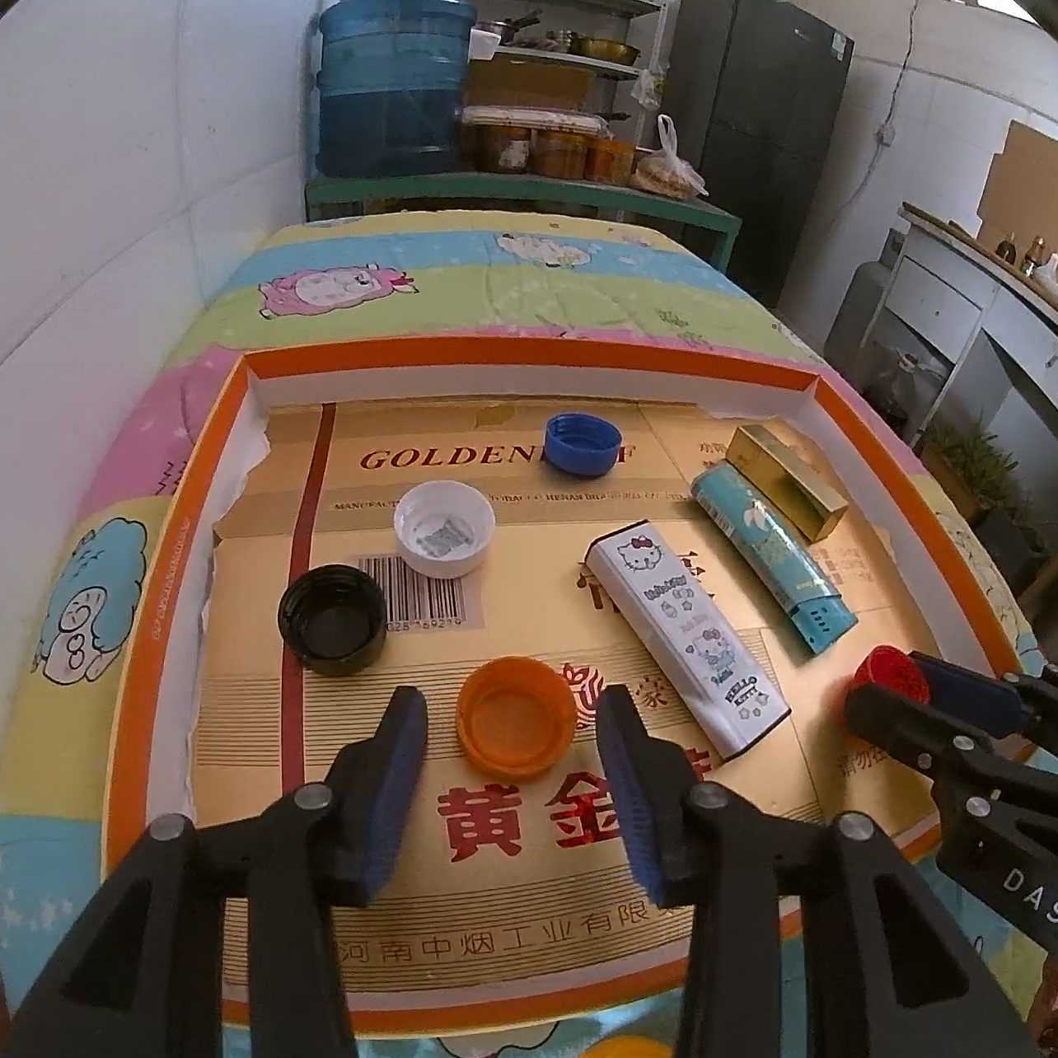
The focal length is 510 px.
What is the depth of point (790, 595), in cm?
15.7
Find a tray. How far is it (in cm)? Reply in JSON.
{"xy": [134, 653], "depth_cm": 9.8}
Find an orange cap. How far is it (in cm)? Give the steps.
Position in the image: (517, 716)
Opposite edges: (517, 656), (517, 783)
Size in the image = 783 − 656 = 127 px
True size ≈ 3.2 cm
Distance from the camera = focal length × true size / size in the image = 510 × 3.2 / 127 = 12.9 cm
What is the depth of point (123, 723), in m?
0.09
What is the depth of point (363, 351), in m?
0.20
